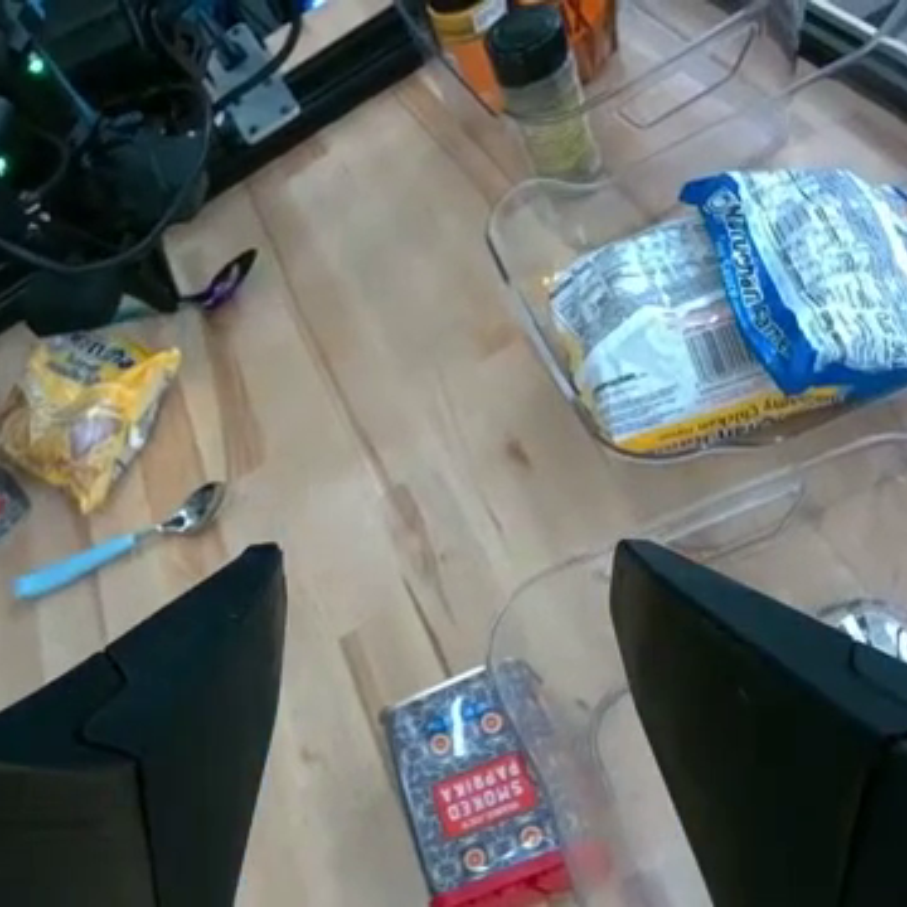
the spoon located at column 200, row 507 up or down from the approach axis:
down
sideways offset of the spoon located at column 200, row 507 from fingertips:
left 123 millimetres
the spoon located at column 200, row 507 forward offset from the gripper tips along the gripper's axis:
349 millimetres
